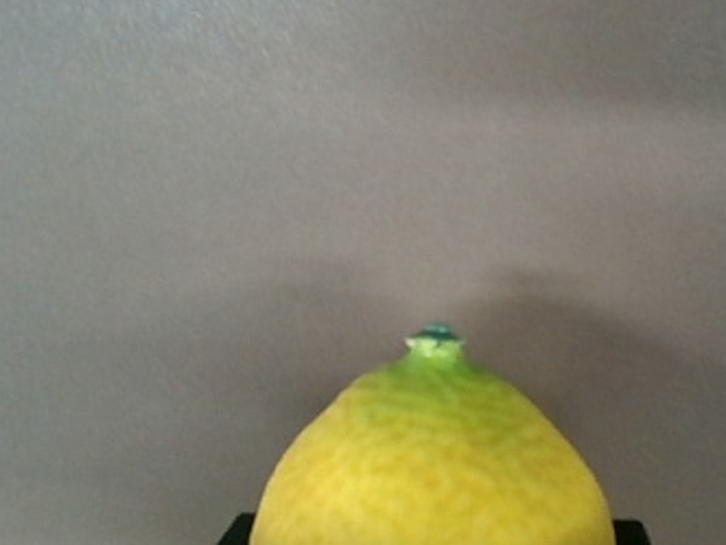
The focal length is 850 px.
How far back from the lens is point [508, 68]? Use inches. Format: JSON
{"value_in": 6.2}
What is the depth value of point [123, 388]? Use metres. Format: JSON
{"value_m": 0.194}
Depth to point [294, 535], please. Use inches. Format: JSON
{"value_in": 4.8}
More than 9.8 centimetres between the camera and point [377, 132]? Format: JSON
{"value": true}
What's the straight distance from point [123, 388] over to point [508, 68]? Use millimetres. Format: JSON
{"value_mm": 108}
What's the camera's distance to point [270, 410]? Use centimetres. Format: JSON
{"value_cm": 18.9}
